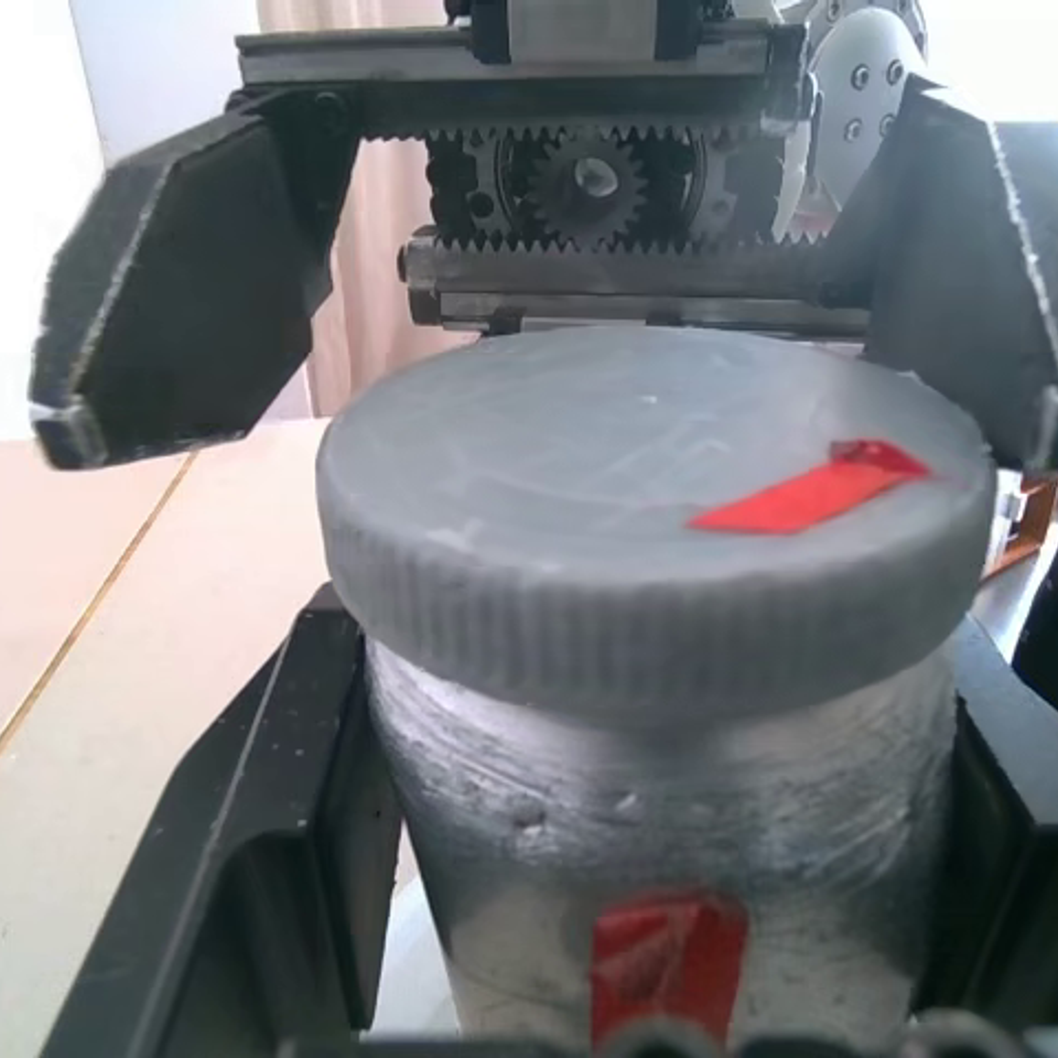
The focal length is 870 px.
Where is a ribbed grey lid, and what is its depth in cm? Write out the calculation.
Position in the image: (510, 486)
Edges: (322, 520), (988, 520)
Span in the image = 988 - 322 = 666 px
True span ~ 4.5 cm
Depth = focal length * true span / span in the image = 870 * 4.5 / 666 = 5.9 cm
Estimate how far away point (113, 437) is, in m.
0.066
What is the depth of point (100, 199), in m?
0.071
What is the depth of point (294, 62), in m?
0.108
